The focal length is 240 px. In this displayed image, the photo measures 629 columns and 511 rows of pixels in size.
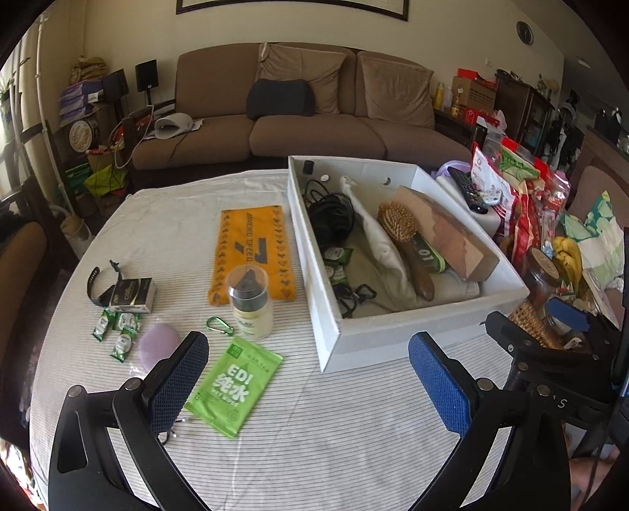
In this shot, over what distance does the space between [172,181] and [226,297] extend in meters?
0.973

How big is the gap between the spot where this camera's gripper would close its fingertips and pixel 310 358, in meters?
0.178

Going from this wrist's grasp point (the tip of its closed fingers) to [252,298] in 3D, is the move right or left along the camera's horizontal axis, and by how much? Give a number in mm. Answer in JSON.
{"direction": "left", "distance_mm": 57}

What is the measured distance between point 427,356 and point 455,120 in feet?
5.666

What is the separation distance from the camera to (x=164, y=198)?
0.531 meters

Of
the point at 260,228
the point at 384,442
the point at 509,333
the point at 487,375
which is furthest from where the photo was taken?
the point at 260,228

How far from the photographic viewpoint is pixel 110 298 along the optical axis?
0.303m

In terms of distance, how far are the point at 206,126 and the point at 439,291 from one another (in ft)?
4.004

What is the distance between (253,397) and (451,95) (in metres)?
2.345

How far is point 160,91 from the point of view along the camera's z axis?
1174mm

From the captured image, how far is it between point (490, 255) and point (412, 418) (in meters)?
0.258

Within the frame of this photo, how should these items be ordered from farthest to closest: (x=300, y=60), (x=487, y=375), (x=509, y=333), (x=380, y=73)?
1. (x=380, y=73)
2. (x=300, y=60)
3. (x=487, y=375)
4. (x=509, y=333)

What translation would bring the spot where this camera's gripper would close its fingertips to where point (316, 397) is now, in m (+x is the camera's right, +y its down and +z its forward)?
(0.009, 0.124, 0.120)

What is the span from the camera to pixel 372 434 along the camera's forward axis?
8.55 inches

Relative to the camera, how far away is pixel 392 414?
234mm

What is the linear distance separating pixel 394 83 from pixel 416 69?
0.807 feet

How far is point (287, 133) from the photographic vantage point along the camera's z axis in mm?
980

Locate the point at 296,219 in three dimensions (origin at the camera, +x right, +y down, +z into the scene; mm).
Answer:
(-21, -68, 394)

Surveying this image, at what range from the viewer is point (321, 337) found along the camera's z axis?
254mm

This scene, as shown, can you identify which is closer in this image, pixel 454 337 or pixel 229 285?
pixel 229 285

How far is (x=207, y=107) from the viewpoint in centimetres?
123.0

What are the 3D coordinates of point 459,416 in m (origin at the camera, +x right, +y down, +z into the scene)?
(0.051, 0.053, 0.058)

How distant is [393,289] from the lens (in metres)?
0.315

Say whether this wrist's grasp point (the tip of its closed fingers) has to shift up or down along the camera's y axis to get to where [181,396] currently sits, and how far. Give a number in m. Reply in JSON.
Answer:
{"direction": "down", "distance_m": 0.020}

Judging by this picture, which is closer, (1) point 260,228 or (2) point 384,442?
(2) point 384,442

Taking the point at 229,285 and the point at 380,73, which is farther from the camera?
the point at 380,73

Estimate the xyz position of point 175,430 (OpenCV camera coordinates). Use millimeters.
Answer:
(-154, 196, 198)
